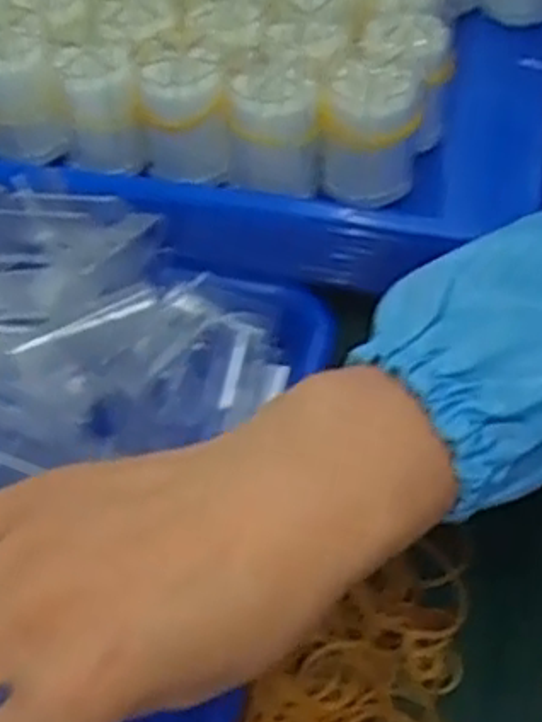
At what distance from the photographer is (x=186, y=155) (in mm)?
443

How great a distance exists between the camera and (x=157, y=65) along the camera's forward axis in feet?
1.354

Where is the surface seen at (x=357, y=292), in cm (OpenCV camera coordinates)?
(3.7, -3.0, 42.5)

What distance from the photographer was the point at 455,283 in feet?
0.981

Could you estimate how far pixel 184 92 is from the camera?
409 millimetres

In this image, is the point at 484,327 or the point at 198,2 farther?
the point at 198,2

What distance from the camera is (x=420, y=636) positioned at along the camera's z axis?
34.6 cm

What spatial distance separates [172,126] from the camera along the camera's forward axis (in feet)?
1.374

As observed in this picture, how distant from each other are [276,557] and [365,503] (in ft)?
0.090

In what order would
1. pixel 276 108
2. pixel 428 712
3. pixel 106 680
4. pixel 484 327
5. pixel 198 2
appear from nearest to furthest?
pixel 106 680, pixel 484 327, pixel 428 712, pixel 276 108, pixel 198 2

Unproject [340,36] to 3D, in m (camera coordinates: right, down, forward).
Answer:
(0.029, -0.137, 0.420)

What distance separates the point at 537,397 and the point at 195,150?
22.9 cm

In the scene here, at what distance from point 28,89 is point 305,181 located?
5.00 inches

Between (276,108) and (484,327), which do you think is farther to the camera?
(276,108)

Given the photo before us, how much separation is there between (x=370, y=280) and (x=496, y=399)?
0.159 meters

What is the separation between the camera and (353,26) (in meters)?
0.426

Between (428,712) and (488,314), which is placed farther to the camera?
(428,712)

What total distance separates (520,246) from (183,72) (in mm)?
178

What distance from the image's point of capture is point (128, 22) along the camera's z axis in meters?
0.436

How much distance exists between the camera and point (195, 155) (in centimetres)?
44.2

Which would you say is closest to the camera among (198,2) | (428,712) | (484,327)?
(484,327)

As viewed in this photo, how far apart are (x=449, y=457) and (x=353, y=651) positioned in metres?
0.110

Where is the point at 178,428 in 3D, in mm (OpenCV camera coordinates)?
(-36, 26, 382)
